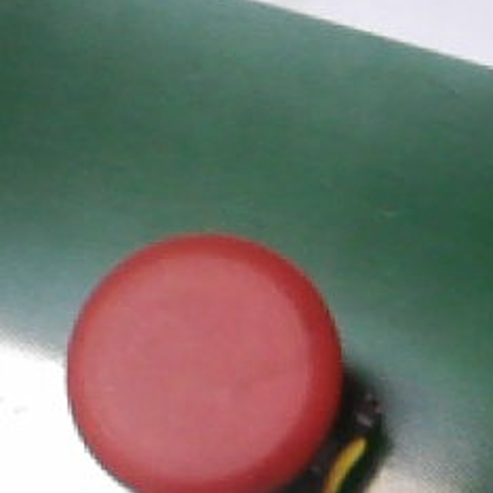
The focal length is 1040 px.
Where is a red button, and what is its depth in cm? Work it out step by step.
Location: (205, 363)
Edge pixels: (68, 371), (342, 371)
Size in the image = 342 - 68 = 274 px
Actual size ~ 3.6 cm
Depth = focal length * actual size / size in the image = 1040 * 3.6 / 274 = 13.7 cm
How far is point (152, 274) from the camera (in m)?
0.138
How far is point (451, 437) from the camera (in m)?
0.213
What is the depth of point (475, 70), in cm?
22.6
